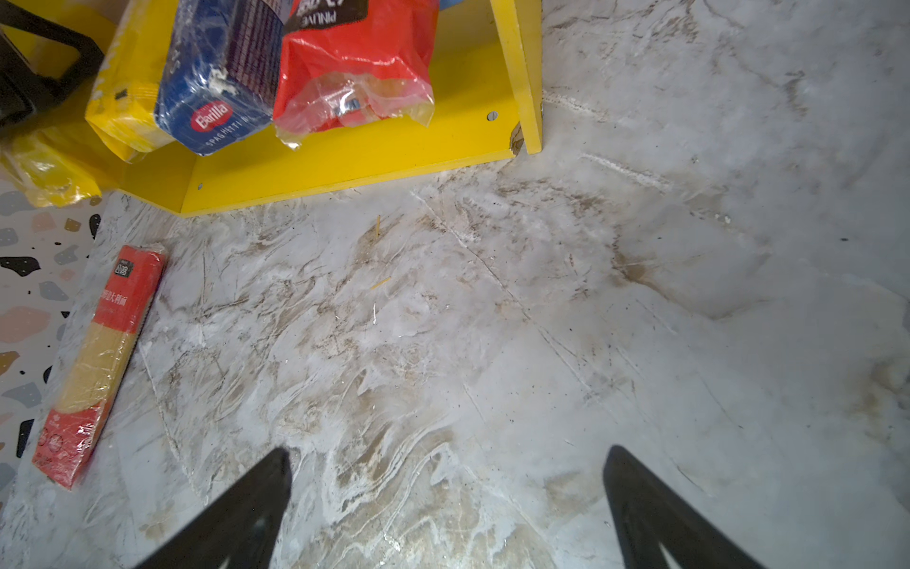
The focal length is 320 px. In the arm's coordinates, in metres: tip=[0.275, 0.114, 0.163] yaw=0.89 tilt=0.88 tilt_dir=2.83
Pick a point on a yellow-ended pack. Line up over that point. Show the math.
Yellow-ended pack: pixel (124, 93)
Going straight down, the gripper lands at: (531, 425)
Error right in the image ~ -0.195 m
Error up in the image ~ 0.184 m
Image right, in the arm's axes = (cos(yaw), sin(yaw)) = (cos(0.89), sin(0.89)) = (0.629, 0.777)
Image up, in the arm's axes = (-sin(yaw), cos(yaw)) = (-0.777, 0.629)
Move = error right * image right + error up * image up = -0.195 * (0.629, 0.777) + 0.184 * (-0.777, 0.629) = (-0.266, -0.036) m
Goal = tip + move = (0.275, 0.114) + (-0.266, -0.036) = (0.009, 0.078) m
Length of the move = sqrt((-0.266)**2 + (-0.036)**2) = 0.268 m
Lined up to begin with (within 0.02 m)? 0.268 >= 0.02, so no
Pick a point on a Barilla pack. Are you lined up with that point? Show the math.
Barilla pack: pixel (219, 79)
Going straight down, the gripper lands at: (531, 425)
Error right in the image ~ -0.103 m
Error up in the image ~ 0.154 m
Image right, in the arm's axes = (cos(yaw), sin(yaw)) = (cos(0.89), sin(0.89)) = (0.629, 0.777)
Image up, in the arm's axes = (-sin(yaw), cos(yaw)) = (-0.777, 0.629)
Move = error right * image right + error up * image up = -0.103 * (0.629, 0.777) + 0.154 * (-0.777, 0.629) = (-0.184, 0.017) m
Goal = tip + move = (0.275, 0.114) + (-0.184, 0.017) = (0.091, 0.131) m
Length of the move = sqrt((-0.184)**2 + 0.017**2) = 0.185 m
Lined up (within 0.02 m)? 0.185 >= 0.02, so no
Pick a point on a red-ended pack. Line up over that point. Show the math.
Red-ended pack: pixel (355, 46)
Going straight down, the gripper lands at: (531, 425)
Error right in the image ~ -0.024 m
Error up in the image ~ 0.140 m
Image right, in the arm's axes = (cos(yaw), sin(yaw)) = (cos(0.89), sin(0.89)) = (0.629, 0.777)
Image up, in the arm's axes = (-sin(yaw), cos(yaw)) = (-0.777, 0.629)
Move = error right * image right + error up * image up = -0.024 * (0.629, 0.777) + 0.140 * (-0.777, 0.629) = (-0.124, 0.069) m
Goal = tip + move = (0.275, 0.114) + (-0.124, 0.069) = (0.151, 0.183) m
Length of the move = sqrt((-0.124)**2 + 0.069**2) = 0.142 m
Lined up to begin with (within 0.02 m)? 0.142 >= 0.02, so no
